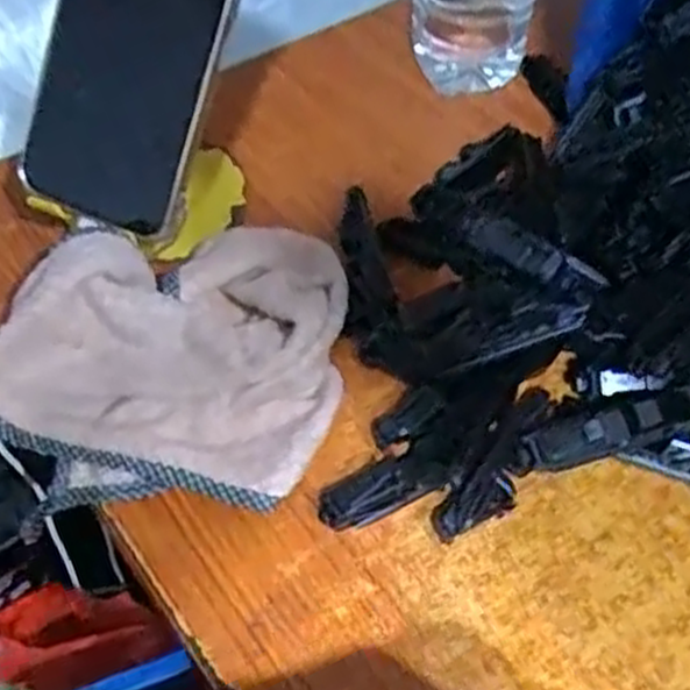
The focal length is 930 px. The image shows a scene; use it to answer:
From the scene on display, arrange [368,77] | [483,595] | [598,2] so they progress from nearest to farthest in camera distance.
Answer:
[483,595], [598,2], [368,77]

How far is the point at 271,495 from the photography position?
36.8cm

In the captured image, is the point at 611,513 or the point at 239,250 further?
the point at 239,250

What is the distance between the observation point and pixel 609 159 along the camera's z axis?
0.443m

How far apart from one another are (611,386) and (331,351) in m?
0.121

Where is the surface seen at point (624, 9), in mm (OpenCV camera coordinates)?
(138, -165, 452)

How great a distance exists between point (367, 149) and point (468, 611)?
269 millimetres

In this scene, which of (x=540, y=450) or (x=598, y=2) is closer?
(x=540, y=450)

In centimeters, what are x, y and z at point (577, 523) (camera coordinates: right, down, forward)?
(9.5, 7.2, 37.6)

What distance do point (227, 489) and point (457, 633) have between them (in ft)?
0.342

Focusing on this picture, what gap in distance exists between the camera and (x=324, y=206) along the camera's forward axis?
522mm

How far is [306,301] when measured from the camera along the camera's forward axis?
40.9cm

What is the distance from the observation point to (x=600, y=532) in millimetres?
373

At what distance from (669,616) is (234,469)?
177mm

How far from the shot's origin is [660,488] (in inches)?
15.24

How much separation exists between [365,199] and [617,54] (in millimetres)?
146

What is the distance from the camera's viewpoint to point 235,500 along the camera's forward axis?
36.9cm

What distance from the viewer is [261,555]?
1.209ft

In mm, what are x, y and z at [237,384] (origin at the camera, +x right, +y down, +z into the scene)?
(-44, 16, 387)

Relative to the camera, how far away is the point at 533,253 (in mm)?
421

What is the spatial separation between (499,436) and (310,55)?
294 millimetres

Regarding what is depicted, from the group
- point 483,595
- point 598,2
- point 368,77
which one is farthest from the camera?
point 368,77
